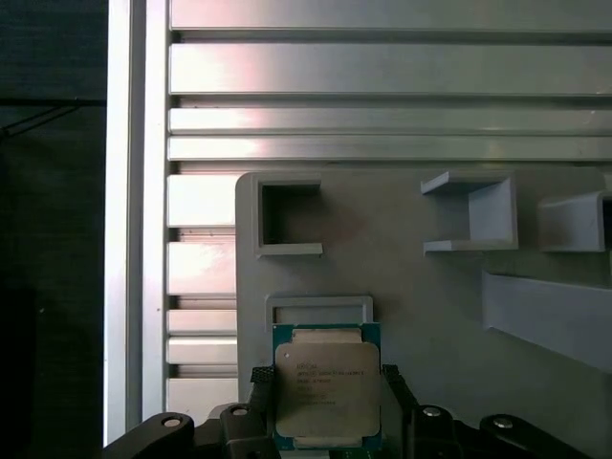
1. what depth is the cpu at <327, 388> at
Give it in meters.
0.152
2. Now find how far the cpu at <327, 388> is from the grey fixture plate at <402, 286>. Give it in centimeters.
8.6
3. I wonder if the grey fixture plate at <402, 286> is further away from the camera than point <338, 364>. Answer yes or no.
yes
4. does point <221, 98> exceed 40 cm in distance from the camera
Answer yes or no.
no
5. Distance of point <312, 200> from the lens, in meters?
0.218
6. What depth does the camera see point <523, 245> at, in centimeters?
21.9
